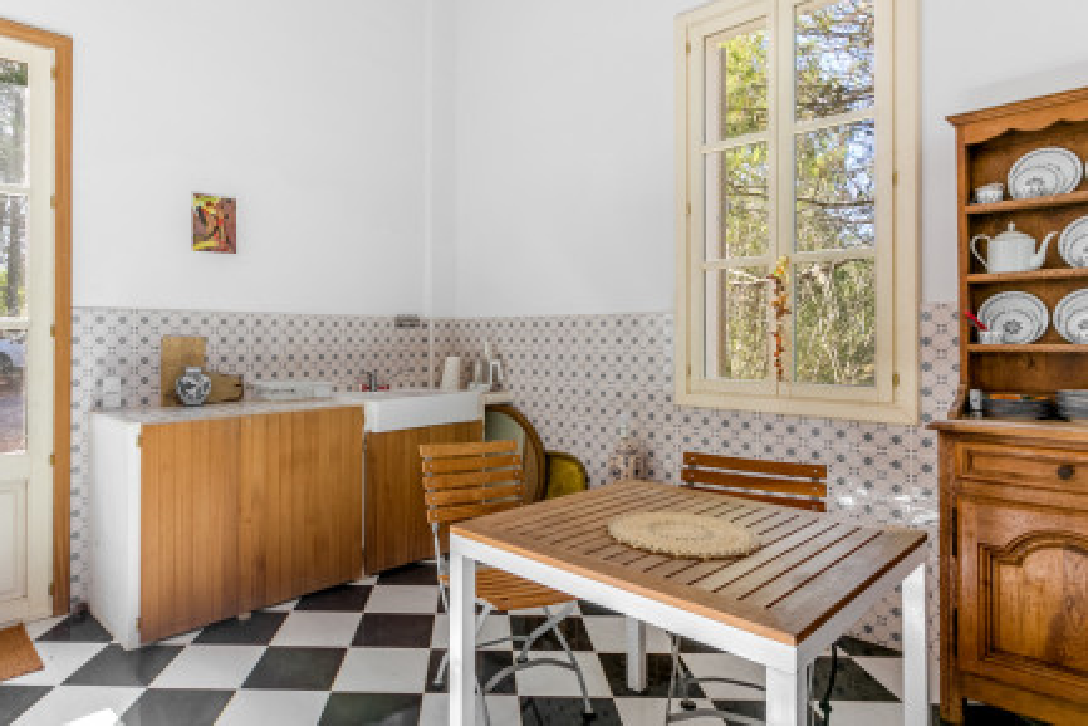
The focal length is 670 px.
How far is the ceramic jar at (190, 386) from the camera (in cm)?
346.0
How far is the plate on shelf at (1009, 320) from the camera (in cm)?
255.3
